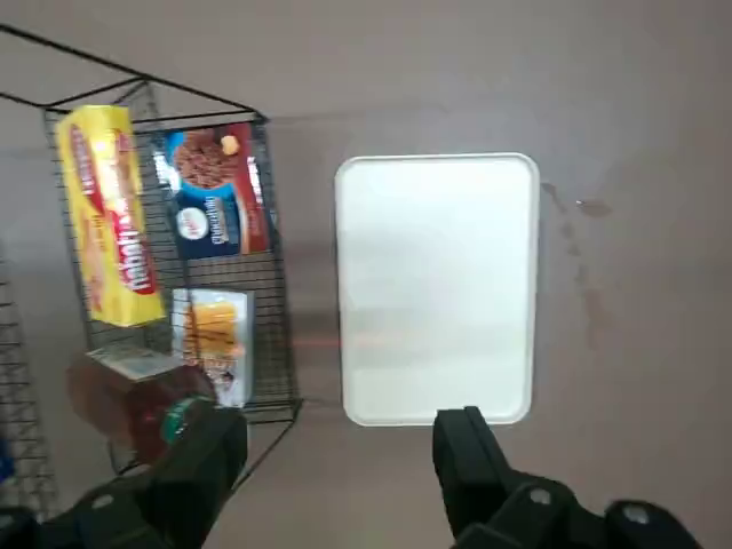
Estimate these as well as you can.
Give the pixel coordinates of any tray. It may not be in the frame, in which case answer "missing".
(436, 286)
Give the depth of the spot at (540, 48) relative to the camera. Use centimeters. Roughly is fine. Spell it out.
fifty-six centimetres
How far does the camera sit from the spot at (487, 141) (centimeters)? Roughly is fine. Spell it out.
fifty-eight centimetres
